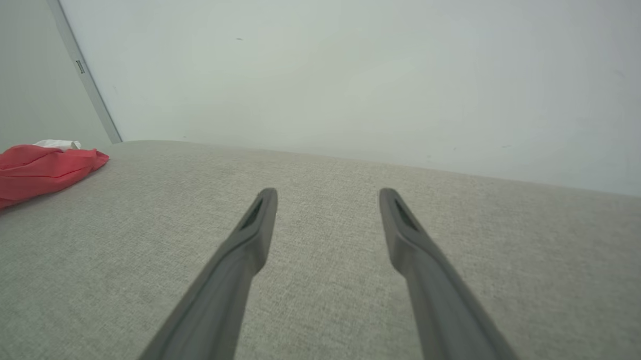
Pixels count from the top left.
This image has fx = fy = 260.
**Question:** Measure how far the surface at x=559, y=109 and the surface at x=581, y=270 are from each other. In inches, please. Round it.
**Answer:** About 12 in, straight-line.

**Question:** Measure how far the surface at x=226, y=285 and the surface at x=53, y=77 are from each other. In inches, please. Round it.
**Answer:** About 39 in, straight-line.

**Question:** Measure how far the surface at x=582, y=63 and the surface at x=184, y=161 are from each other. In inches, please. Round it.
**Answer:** About 22 in, straight-line.

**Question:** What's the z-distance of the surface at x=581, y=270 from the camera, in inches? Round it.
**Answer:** Looks like 6 in.

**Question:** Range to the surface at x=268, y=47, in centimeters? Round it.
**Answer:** The surface at x=268, y=47 sits about 49 cm away.

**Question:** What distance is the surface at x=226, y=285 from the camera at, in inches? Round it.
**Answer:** The camera is 3 in from the surface at x=226, y=285.

